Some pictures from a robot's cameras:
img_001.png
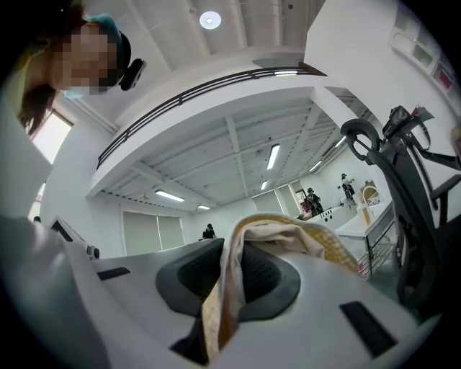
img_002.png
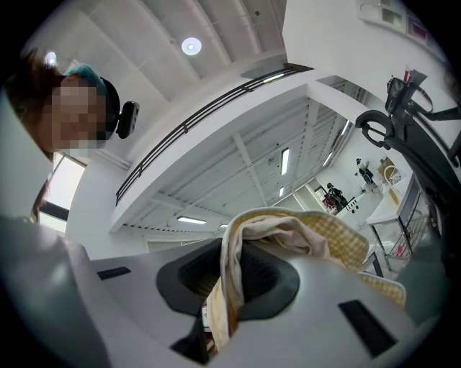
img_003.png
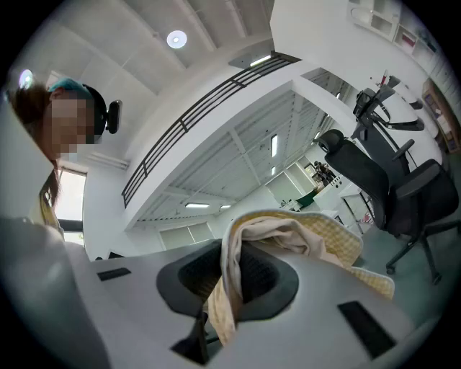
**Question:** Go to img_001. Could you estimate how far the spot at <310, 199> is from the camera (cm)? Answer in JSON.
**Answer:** {"value_cm": 331}

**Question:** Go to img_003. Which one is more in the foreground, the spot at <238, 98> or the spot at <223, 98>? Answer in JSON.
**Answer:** {"value": "spot at <238, 98>"}

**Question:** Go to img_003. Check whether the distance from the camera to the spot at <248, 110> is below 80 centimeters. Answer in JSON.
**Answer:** {"value": false}

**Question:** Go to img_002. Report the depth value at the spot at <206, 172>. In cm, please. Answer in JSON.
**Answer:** {"value_cm": 219}

